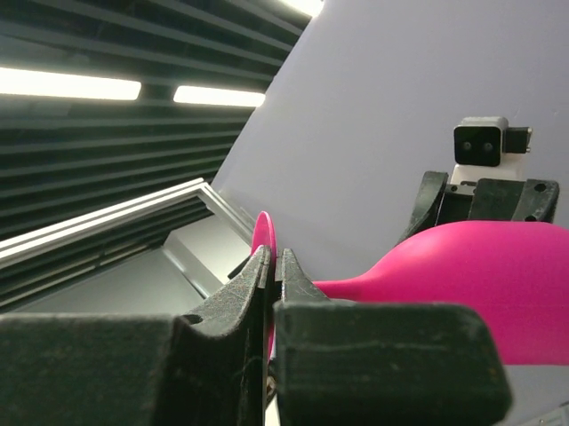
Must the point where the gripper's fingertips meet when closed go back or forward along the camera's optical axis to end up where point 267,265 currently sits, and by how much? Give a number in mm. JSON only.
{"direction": "back", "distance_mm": 31}

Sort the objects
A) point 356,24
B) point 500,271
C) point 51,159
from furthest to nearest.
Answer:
1. point 51,159
2. point 356,24
3. point 500,271

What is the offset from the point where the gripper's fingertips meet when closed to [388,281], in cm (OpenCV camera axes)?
(5.2, 1.9, 2.6)

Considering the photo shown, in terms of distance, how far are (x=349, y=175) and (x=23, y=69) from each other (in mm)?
1539

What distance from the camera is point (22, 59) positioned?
1.505 m

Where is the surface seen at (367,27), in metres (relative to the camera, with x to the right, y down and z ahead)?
(0.145, -0.349, 0.660)

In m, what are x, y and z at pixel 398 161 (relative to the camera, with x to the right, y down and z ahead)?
(0.214, -0.098, 0.694)

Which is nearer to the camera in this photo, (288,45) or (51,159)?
(51,159)

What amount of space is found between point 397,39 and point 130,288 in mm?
3287

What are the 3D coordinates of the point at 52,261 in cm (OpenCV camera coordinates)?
(-190.8, 40.7, 275.8)

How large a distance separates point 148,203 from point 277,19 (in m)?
2.332

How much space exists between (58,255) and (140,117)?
139.4cm

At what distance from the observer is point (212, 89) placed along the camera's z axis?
8.485ft

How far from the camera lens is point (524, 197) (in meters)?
0.271

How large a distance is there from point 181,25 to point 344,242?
1839 mm

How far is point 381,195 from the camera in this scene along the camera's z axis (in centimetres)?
73.1

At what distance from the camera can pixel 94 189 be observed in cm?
248.6

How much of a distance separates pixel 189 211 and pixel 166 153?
1.103 meters

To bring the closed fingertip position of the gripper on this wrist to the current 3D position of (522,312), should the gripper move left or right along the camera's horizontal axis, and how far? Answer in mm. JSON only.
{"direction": "right", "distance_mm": 106}

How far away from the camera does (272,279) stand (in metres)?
0.117

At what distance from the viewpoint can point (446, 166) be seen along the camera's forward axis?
0.650 metres

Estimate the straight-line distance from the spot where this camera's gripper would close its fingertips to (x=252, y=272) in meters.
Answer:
0.043

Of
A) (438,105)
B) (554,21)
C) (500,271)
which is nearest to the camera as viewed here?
(500,271)

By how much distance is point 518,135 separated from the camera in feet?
0.989

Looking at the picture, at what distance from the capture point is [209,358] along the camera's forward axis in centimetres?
3.7

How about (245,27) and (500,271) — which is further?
(245,27)

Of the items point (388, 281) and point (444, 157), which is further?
point (444, 157)
